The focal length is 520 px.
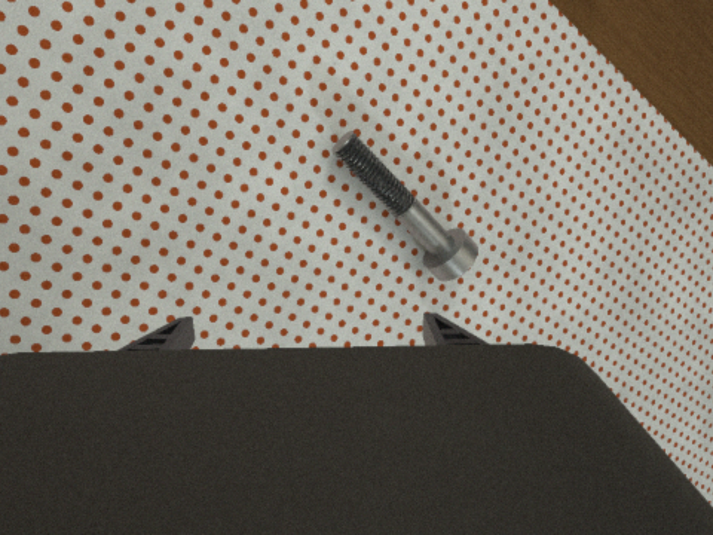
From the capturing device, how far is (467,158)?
318mm

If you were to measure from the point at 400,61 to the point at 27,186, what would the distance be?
200 millimetres

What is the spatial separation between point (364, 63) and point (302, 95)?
0.040 metres

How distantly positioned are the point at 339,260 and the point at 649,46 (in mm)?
1319

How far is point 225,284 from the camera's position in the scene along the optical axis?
27.3 cm

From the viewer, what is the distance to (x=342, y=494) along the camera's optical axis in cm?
4.7

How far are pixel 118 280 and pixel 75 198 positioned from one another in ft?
0.142

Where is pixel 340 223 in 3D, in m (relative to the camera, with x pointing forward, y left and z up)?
(0.293, 0.009, 0.025)

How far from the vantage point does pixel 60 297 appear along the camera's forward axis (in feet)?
0.797

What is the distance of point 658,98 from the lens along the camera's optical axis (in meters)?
1.312

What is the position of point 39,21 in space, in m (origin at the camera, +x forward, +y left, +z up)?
(0.223, 0.139, 0.108)

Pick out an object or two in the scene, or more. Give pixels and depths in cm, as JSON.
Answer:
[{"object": "bolt", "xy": [441, 245], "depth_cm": 29.4}]

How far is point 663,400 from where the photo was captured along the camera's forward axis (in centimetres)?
42.3

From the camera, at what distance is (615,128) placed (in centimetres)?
35.9

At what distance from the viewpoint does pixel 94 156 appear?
0.785 ft
